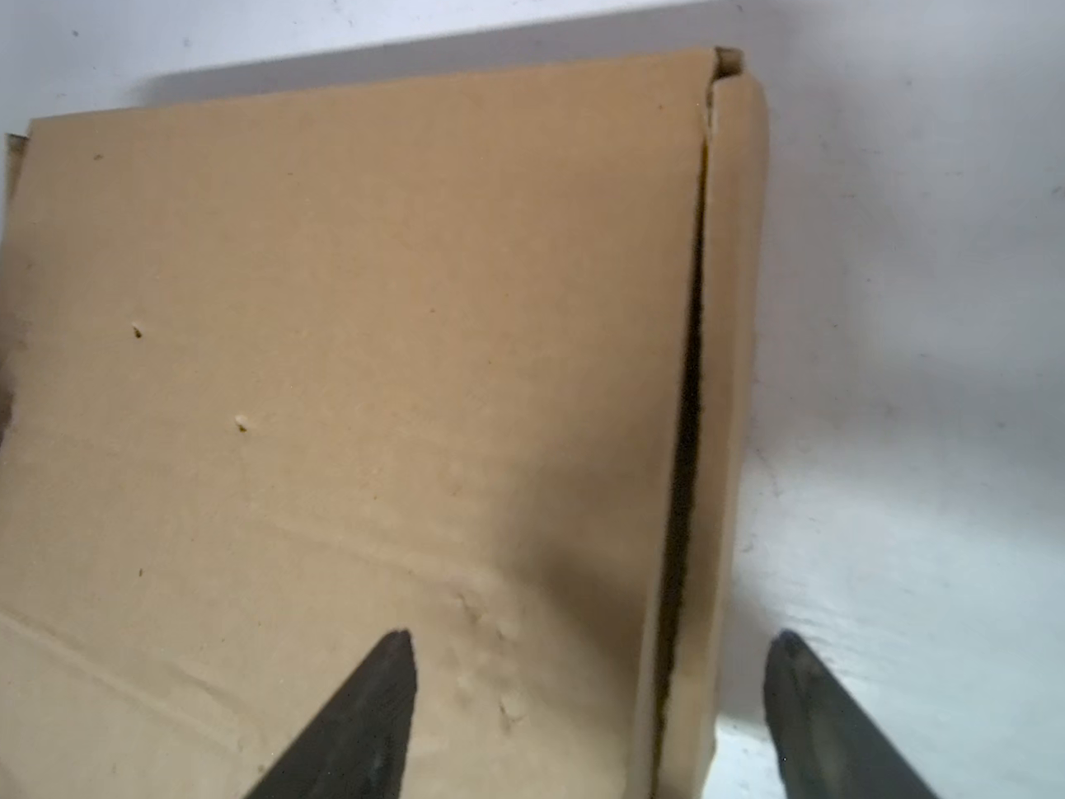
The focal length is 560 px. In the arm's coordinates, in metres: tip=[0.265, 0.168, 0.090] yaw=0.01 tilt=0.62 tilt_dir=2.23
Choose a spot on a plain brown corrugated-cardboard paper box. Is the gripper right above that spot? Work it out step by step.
Plain brown corrugated-cardboard paper box: pixel (355, 386)
Spot straight below the gripper: (621, 613)
Offset right in the image ≈ -0.069 m
Offset up in the image ≈ 0.041 m
Image right, in the arm's axes = (cos(yaw), sin(yaw)) = (cos(0.01), sin(0.01)) = (1.000, 0.010)
Image up, in the arm's axes = (-sin(yaw), cos(yaw)) = (-0.010, 1.000)
Move = offset right × image right + offset up × image up = -0.069 × (1.000, 0.010) + 0.041 × (-0.010, 1.000) = (-0.069, 0.040) m
New position = tip + move = (0.265, 0.168) + (-0.069, 0.040) = (0.196, 0.208) m
Distance to move = √((-0.069)² + 0.040²) = 0.080 m
Lined up (within 0.02 m)? 0.080 ≥ 0.02, so no
